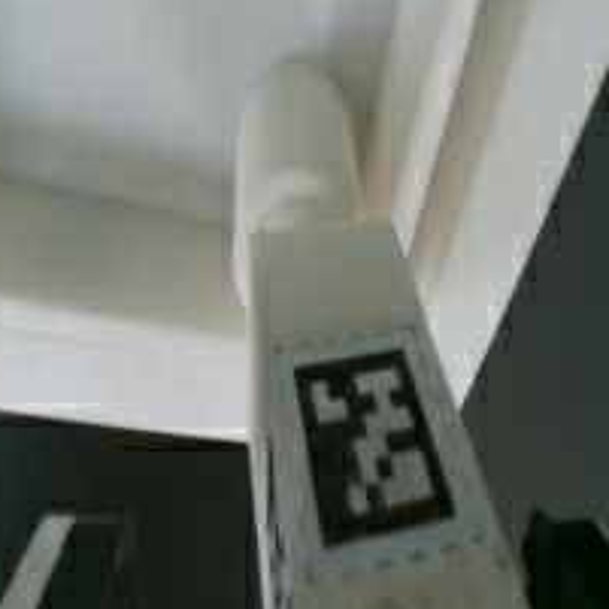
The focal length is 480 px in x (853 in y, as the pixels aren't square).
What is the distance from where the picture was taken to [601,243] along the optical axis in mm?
157

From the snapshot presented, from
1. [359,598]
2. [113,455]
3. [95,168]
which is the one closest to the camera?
[359,598]

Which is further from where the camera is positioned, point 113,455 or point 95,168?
point 113,455

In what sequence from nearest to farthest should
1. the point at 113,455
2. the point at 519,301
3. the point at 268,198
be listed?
the point at 268,198 → the point at 519,301 → the point at 113,455

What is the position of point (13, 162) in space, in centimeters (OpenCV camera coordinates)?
(-7.7, -2.1, 12.6)

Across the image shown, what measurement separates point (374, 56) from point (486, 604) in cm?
8.3

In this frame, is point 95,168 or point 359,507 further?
point 95,168

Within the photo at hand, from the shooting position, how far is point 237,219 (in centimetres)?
11.3

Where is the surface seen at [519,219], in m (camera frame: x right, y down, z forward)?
(0.051, -0.011, 0.114)

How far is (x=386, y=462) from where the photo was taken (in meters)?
0.070

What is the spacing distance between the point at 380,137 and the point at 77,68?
0.076m

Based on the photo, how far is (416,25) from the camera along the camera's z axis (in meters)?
0.104

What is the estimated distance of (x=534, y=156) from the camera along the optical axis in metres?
0.107

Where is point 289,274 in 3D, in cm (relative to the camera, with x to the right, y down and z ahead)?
(-0.3, -0.3, 8.7)

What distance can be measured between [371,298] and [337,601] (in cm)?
3.4

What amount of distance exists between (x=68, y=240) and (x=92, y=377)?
0.022 m

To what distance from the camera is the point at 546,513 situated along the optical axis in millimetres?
230

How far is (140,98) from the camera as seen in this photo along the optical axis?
122 mm

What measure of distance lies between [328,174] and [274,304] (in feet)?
0.099

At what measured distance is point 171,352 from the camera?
12.4cm

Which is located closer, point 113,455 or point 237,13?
point 237,13

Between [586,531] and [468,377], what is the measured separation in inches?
2.34

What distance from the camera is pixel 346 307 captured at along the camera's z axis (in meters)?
0.084
